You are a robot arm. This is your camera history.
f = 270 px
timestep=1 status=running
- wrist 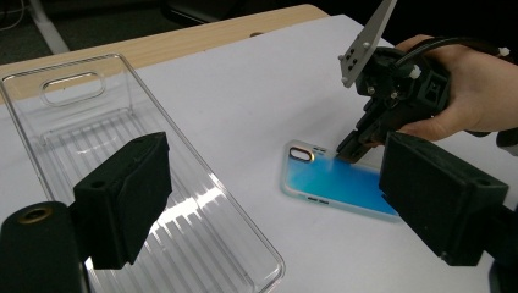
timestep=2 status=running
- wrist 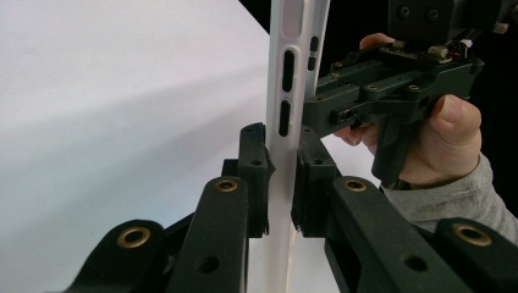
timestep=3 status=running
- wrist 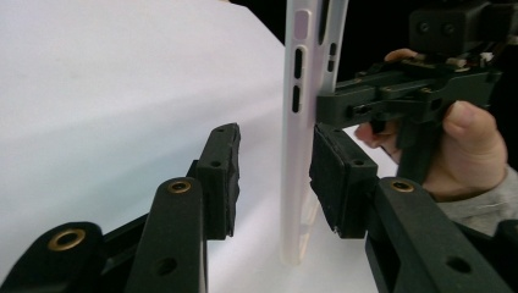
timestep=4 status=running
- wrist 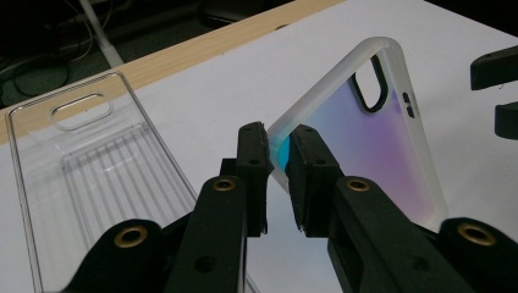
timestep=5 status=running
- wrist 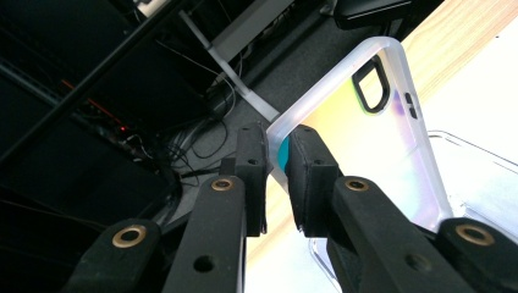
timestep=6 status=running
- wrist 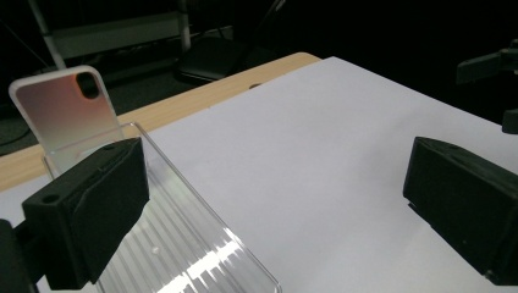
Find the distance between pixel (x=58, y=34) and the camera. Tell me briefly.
Its depth is about 129.9 centimetres.
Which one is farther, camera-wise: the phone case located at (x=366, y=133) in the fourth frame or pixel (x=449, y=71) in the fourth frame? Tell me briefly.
Pixel (x=449, y=71) in the fourth frame is further away.
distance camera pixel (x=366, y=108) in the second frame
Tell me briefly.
Roughly 15.0 centimetres from the viewpoint.
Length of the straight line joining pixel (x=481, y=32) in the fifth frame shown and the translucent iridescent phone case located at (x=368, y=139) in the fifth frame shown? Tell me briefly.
They're about 25.9 centimetres apart.
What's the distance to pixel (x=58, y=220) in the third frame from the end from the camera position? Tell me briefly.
That's 24.1 centimetres.
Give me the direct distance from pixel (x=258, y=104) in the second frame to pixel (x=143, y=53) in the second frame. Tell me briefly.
Around 15.8 centimetres.
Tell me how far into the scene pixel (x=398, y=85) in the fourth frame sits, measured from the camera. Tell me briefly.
It's about 10.1 centimetres away.
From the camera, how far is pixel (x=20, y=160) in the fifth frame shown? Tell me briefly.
Pixel (x=20, y=160) in the fifth frame shown sits about 72.5 centimetres away.
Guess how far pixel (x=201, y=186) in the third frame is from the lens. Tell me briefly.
Pixel (x=201, y=186) in the third frame sits about 7.5 centimetres away.
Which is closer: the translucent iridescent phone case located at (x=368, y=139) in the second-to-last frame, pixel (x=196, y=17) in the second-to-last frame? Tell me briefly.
The translucent iridescent phone case located at (x=368, y=139) in the second-to-last frame is closer.
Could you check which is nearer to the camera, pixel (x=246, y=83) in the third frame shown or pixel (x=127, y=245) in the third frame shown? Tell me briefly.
pixel (x=127, y=245) in the third frame shown
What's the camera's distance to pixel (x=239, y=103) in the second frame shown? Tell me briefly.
That's 35.1 centimetres.
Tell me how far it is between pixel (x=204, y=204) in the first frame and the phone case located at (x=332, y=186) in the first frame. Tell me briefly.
About 14.8 centimetres.
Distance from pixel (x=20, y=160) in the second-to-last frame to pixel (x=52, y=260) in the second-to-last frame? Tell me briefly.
roughly 41.6 centimetres
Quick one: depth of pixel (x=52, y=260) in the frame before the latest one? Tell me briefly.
92.0 centimetres.
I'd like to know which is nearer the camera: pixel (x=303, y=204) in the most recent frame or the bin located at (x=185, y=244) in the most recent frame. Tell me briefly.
Should be the bin located at (x=185, y=244) in the most recent frame.
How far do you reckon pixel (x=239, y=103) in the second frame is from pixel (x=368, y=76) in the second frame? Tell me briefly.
About 19.6 centimetres.
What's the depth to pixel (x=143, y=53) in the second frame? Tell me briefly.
Looks like 29.3 centimetres.
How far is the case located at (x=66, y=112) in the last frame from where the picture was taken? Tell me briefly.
Roughly 26.3 centimetres.
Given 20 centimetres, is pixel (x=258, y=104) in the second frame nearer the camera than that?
no
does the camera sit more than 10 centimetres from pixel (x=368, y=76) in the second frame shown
yes
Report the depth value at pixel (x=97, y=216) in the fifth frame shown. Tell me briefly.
I'd say 114.5 centimetres.
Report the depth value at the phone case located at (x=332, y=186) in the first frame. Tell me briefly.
30.9 centimetres or so.
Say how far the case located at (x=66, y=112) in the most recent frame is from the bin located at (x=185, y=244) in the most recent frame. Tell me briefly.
Approximately 18.0 centimetres.
